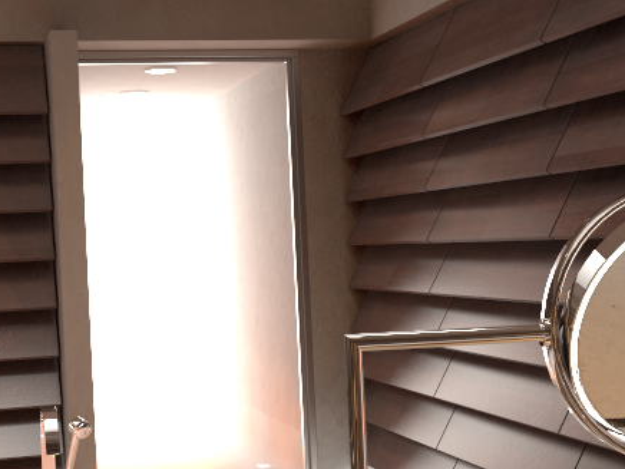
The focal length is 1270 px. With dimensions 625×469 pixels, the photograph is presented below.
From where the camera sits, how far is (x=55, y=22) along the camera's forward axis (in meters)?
5.00

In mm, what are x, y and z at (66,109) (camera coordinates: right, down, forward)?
(-924, -469, 4759)

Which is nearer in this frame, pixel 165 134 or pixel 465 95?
pixel 465 95

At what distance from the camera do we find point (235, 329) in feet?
17.9

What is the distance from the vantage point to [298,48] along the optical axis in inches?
217

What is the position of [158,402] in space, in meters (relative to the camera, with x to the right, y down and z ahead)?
(-0.65, 0.71, 5.37)

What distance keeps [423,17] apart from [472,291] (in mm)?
1205

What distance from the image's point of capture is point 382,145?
16.6ft

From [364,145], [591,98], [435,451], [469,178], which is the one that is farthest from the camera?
[364,145]

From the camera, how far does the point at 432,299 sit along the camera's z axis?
15.9 feet

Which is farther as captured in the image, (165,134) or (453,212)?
(165,134)

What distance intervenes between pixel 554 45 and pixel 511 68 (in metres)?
0.27

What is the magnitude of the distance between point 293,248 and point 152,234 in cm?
62

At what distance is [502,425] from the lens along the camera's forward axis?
425 cm

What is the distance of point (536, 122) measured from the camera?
394 cm

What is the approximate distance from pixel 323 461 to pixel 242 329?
0.68 m

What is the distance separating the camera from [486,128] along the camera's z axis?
4336 millimetres

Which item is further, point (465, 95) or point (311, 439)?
point (311, 439)

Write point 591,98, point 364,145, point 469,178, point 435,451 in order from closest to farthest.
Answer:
point 591,98 < point 469,178 < point 435,451 < point 364,145

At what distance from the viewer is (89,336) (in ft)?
15.7

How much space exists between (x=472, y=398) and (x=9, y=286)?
1849 mm

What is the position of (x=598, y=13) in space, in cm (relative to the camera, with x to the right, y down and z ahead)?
(75, -58, 338)

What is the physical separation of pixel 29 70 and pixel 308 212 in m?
1.35
